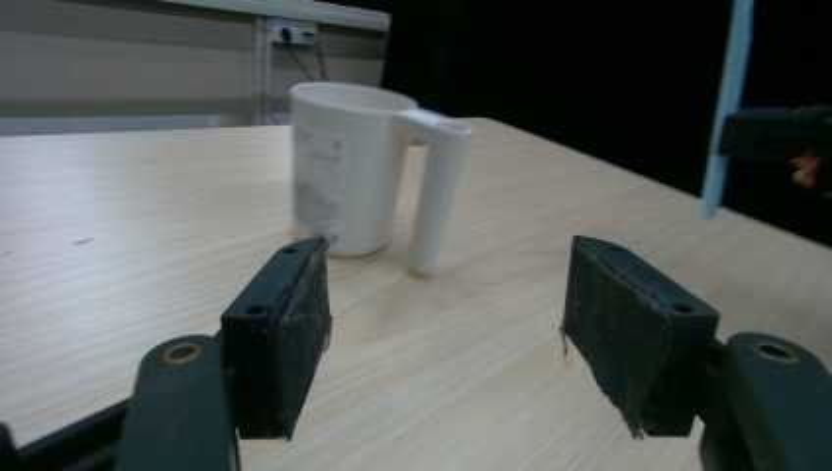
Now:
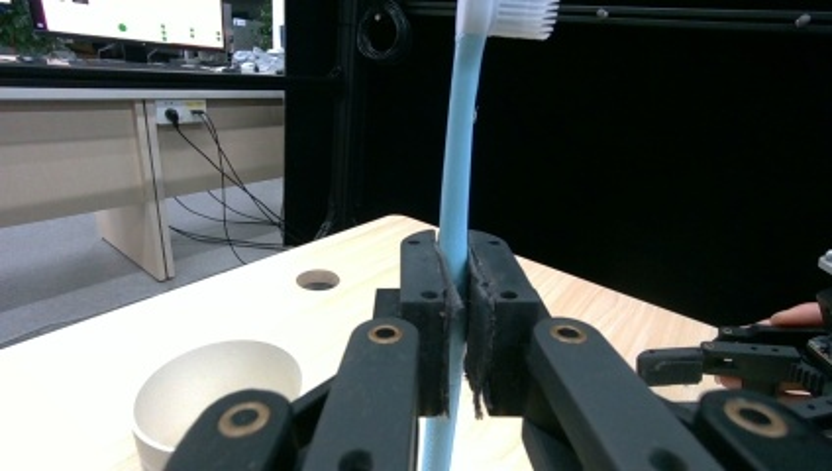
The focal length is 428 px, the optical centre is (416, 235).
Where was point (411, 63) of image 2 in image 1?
out of view
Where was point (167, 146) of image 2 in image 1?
[279, 64]
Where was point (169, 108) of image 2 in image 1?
[284, 27]
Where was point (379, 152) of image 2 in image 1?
[471, 89]
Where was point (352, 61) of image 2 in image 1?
out of view
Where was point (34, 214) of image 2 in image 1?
[166, 108]
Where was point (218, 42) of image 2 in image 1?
out of view
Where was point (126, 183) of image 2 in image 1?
[240, 93]
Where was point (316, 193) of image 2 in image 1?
hidden
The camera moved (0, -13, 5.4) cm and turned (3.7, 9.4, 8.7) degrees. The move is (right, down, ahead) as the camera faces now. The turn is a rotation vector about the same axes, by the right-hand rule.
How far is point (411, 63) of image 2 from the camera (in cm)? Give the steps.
Match in image 1: out of view, so can't triangulate
Depth by eye ≈ 128.3 cm
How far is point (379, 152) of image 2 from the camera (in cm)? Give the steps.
Match in image 1: (471, 89)
Lens distortion: small
Corrected for the turn = (471, 89) rotated by (-3.7, -9.4, -8.7) degrees = (380, 118)
Shift in y = 118 − 152 = -34 px
Pixels from centre = 118 − 235 = -117 px
Depth = (focal length × move down − pixels from centre × move ahead) ÷ shift = (428 × (-13) − (-117) × 5.4) ÷ (-34) = (-5564 − (-631.8)) ÷ (-34) = -4932.2 ÷ (-34) = 145.1 cm
